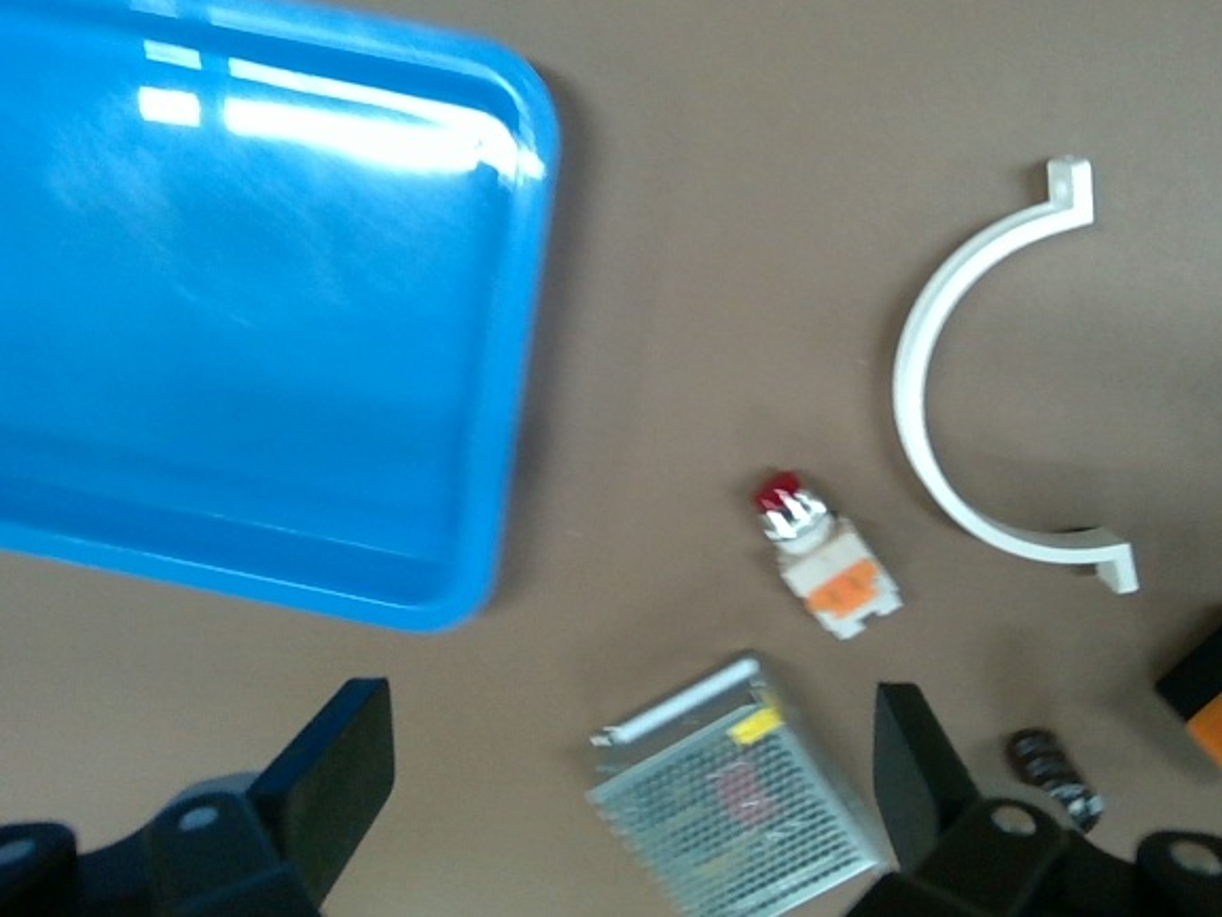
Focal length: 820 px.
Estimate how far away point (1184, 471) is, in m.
0.386
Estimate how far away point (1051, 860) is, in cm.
9.7
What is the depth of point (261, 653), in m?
0.425
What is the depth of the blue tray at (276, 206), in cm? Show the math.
Actual span: about 26.5 cm
Edge pixels: (199, 587), (287, 1)
Apparent span = sqrt((287 - 199)^2 + (587 - 1)^2) = 593 px
Distance = focal length * actual span / apparent span = 820 * 26.5 / 593 = 36.6 cm
